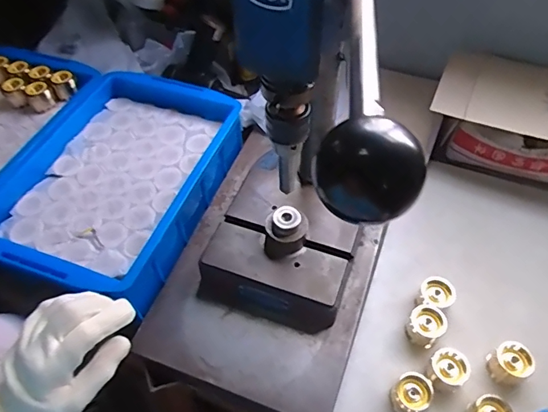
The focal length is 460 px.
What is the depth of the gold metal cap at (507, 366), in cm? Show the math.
Edges: (490, 377), (528, 349)
Real span ≈ 5.4 cm
Apparent span = √((528 − 490)² + (377 − 349)²) = 47 px
Depth = focal length × real span ÷ apparent span = 460 × 5.4 ÷ 47 = 52.9 cm
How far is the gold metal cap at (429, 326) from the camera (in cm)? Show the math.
Edges: (426, 304), (426, 348)
Real span ≈ 5.4 cm
Apparent span = 348 − 304 = 44 px
Depth = focal length × real span ÷ apparent span = 460 × 5.4 ÷ 44 = 56.5 cm
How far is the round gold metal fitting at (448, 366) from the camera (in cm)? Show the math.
Edges: (426, 369), (471, 369)
Real span ≈ 5.1 cm
Apparent span = 471 − 426 = 45 px
Depth = focal length × real span ÷ apparent span = 460 × 5.1 ÷ 45 = 52.1 cm
